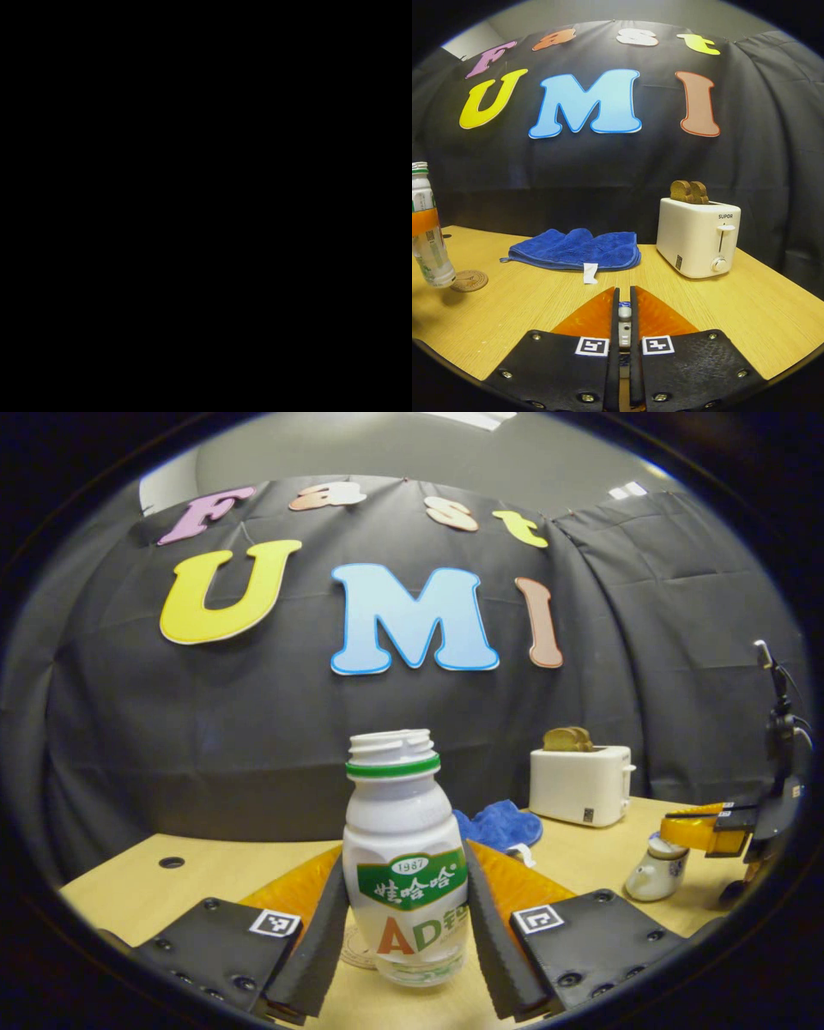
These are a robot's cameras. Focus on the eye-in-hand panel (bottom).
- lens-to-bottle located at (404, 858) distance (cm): 8.6
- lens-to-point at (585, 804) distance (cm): 43.3
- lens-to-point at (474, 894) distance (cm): 8.6
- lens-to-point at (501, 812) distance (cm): 51.4
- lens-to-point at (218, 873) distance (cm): 32.6
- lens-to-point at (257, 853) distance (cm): 42.4
